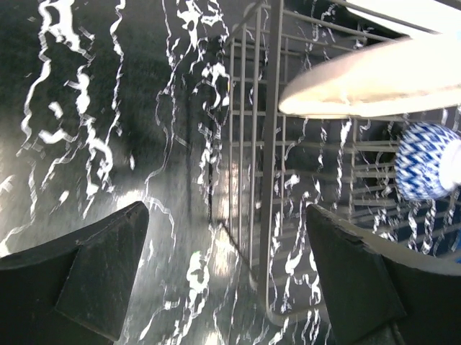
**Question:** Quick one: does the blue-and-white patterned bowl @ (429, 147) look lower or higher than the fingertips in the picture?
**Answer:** In the picture, the blue-and-white patterned bowl @ (429, 147) appears higher than the fingertips.

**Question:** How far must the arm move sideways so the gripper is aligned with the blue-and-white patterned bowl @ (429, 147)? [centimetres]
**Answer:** 25.7 cm right or so.

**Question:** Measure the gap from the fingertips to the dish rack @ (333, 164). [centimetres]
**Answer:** Close to 25.4 cm.

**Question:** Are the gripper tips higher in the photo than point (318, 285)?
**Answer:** Yes.

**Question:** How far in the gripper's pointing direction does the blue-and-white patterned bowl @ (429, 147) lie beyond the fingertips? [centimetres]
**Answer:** Still 17.9 cm.

